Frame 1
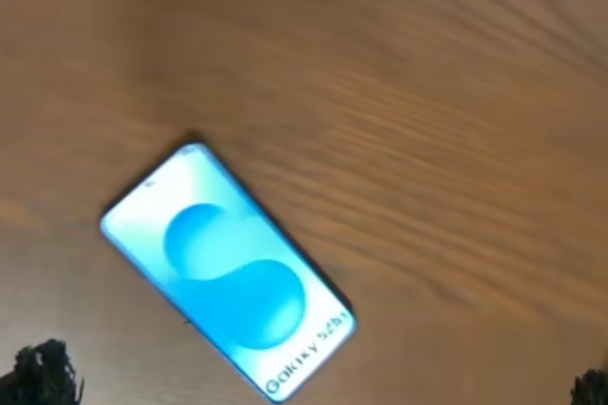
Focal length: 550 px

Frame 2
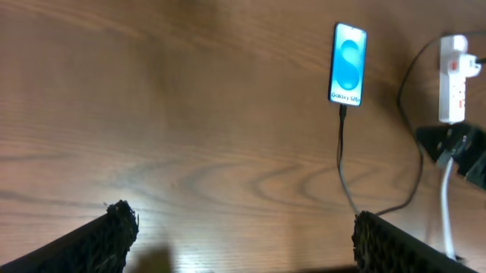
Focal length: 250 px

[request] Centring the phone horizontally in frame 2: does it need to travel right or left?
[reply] left
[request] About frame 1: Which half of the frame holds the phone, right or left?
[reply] left
